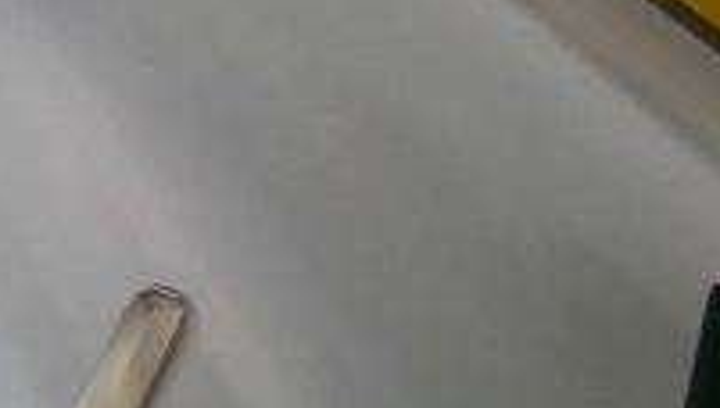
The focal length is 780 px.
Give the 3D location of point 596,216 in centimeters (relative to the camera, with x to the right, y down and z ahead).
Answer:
(5.0, 0.3, 17.9)

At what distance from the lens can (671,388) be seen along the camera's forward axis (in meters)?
0.159

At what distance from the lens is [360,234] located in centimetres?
17.6

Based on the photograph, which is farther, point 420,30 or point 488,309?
point 420,30

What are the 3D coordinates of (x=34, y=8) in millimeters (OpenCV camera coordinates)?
(-94, -57, 215)

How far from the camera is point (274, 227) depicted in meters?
0.176

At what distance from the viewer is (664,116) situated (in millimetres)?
195

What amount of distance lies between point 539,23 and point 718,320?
0.134 meters

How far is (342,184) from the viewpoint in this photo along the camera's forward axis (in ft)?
0.600

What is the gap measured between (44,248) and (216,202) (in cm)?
4.2

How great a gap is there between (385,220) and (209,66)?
0.065 m

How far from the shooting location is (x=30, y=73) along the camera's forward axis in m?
0.201

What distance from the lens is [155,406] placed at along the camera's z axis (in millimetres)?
152

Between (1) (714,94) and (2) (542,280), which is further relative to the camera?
(1) (714,94)

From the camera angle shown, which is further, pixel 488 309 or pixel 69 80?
pixel 69 80

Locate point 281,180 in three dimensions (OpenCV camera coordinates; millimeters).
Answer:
(-19, -5, 183)

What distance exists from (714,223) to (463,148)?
54 mm

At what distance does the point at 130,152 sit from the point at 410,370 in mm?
86

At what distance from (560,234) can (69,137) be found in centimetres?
11.8

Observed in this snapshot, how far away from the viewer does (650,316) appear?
0.167 meters

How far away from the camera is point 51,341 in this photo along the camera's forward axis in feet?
0.521
